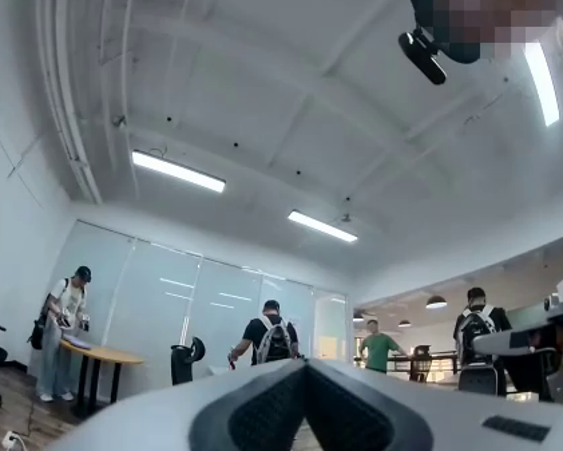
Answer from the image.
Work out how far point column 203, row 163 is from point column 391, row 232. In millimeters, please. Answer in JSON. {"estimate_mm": 3606}
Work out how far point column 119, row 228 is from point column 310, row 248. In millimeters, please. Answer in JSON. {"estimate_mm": 3402}
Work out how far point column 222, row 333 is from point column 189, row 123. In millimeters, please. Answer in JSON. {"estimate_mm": 3011}
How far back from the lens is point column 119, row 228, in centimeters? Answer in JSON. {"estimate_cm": 269.8}
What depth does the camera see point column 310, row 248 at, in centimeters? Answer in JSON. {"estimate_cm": 409.9}
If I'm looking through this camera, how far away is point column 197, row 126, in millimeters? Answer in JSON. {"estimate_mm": 2698}
